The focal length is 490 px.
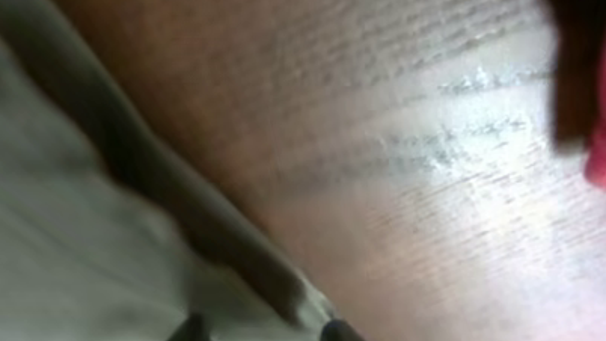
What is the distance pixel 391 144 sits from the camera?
0.326 feet

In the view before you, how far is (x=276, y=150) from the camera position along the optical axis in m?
0.095

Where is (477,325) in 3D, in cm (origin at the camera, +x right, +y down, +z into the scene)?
(4.6, 4.1, 13.4)

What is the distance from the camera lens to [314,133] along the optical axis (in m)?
0.095

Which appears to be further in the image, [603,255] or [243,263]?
[603,255]

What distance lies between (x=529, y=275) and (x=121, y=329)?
0.100m

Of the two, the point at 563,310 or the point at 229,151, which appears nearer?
the point at 229,151

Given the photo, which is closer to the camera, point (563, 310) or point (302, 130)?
point (302, 130)

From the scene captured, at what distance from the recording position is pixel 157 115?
86 mm

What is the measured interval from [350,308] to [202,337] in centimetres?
4.7

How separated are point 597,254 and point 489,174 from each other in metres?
0.044

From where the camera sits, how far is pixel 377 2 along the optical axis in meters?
0.084

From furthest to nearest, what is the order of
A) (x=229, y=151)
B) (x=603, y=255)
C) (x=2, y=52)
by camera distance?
(x=603, y=255) → (x=229, y=151) → (x=2, y=52)

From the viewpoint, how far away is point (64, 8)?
7.3 centimetres

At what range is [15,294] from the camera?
9.7 centimetres

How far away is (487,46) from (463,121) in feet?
0.050

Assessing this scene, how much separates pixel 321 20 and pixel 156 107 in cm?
3.3

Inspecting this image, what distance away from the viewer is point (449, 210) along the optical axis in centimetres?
11.1

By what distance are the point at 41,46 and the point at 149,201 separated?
34 mm

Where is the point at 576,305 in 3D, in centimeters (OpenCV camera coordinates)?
(7.3, 3.6, 13.7)

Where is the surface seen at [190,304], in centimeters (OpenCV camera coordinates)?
(-2.5, 2.9, 10.5)

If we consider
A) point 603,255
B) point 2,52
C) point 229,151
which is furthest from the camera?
point 603,255

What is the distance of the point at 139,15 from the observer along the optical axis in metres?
0.077
